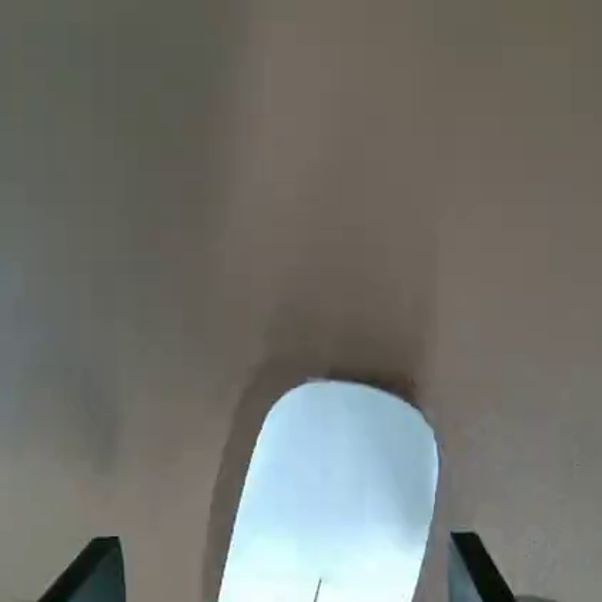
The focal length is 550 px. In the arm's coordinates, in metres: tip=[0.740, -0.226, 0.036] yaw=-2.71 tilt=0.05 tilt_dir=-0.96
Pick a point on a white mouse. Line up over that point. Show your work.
White mouse: at (324, 527)
Spot straight below the gripper: (292, 530)
Offset right in the image ≈ 0.010 m
Offset up in the image ≈ 0.000 m
Image right, in the arm's axes = (cos(yaw), sin(yaw)) = (cos(-2.71), sin(-2.71)) = (-0.908, -0.418)
Image up, in the arm's axes = (-sin(yaw), cos(yaw)) = (0.418, -0.908)
Move = offset right × image right + offset up × image up = 0.010 × (-0.908, -0.418) + 0.000 × (0.418, -0.908) = (-0.009, -0.004) m
Target = tip + move = (0.740, -0.226) + (-0.009, -0.004) = (0.731, -0.230) m
Length of the move = √((-0.009)² + (-0.004)²) = 0.010 m
Lined up before the move (within 0.02 m)? 0.010 < 0.02, so yes
